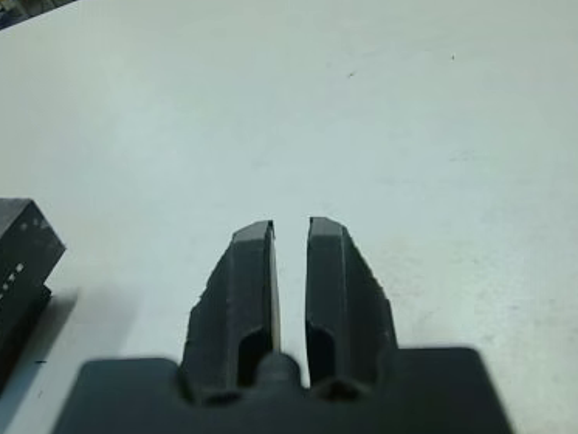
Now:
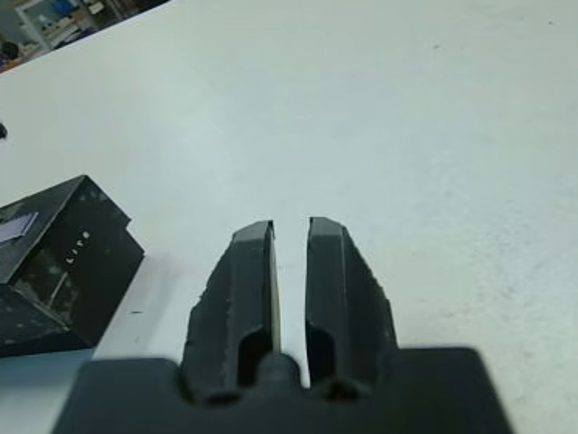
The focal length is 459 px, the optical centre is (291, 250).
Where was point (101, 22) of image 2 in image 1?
[27, 2]
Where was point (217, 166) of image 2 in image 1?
[133, 193]
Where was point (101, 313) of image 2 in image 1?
[3, 364]
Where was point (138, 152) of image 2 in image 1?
[52, 172]
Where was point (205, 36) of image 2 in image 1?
[128, 40]
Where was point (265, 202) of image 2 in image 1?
[179, 237]
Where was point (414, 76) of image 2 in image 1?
[328, 105]
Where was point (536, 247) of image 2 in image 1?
[425, 298]
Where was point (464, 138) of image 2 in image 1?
[369, 177]
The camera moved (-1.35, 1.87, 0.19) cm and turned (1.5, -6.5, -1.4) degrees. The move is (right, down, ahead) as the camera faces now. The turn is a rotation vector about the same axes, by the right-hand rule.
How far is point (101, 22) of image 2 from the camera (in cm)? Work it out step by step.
Match in image 1: (27, 2)
Lens distortion: small
Corrected for the turn = (27, 2) rotated by (-1.5, 6.5, 1.4) degrees = (101, 25)
Shift in y = 25 - 22 = 3 px, too small to triangulate
Depth ≈ 398.6 cm
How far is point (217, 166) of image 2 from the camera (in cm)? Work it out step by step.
Match in image 1: (133, 193)
Lens distortion: small
Corrected for the turn = (133, 193) rotated by (-1.5, 6.5, 1.4) degrees = (191, 204)
Shift in y = 204 - 166 = 38 px
Pixels from centre = 204 - 250 = -46 px
Depth = (focal length * move down - pixels from centre * move ahead) / shift = (459 * 1.87 - (-46) * 0.19) / 38 = (858.33 - (-8.74)) / 38 = 867.07 / 38 = 22.8 cm
